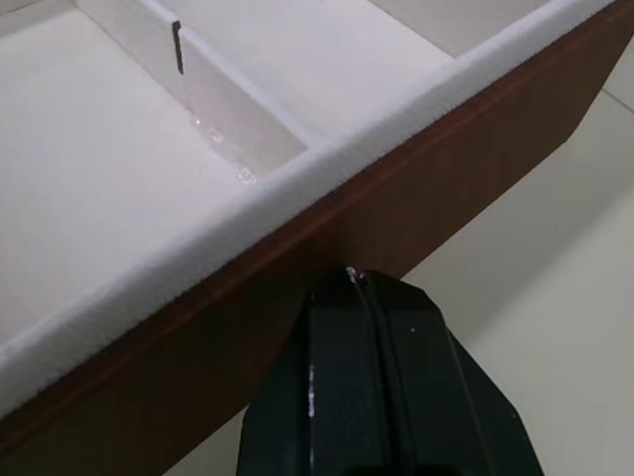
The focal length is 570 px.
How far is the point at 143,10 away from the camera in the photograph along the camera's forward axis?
0.457 feet

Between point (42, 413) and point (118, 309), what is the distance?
0.015 m

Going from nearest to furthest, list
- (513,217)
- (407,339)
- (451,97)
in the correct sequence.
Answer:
(407,339) < (451,97) < (513,217)

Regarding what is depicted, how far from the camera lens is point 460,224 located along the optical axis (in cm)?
14.0

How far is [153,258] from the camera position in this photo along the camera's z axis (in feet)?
0.224

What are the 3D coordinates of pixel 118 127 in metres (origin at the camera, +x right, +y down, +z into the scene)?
(-0.053, -0.029, 0.149)

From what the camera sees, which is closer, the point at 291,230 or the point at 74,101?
the point at 291,230

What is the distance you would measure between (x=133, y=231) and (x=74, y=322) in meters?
0.070

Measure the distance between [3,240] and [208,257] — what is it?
0.080 meters

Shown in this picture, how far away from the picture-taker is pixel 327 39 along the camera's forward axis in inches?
6.78

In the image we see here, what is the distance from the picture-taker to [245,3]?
18.0 centimetres

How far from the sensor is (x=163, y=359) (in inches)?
2.98

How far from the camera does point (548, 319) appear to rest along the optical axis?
0.434ft

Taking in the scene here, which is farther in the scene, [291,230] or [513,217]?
[513,217]

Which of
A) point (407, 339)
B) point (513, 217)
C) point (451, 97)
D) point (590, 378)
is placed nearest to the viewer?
point (407, 339)

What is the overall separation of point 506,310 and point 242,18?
0.118 meters

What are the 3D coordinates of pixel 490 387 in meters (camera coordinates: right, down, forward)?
(0.021, 0.018, 0.069)

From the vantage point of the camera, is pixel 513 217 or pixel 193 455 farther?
pixel 513 217

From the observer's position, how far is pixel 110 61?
0.530 ft

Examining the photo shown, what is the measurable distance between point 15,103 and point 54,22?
34 millimetres

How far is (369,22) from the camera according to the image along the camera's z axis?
17.8 cm

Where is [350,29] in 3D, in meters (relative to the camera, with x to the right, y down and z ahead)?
(0.011, -0.065, 0.175)
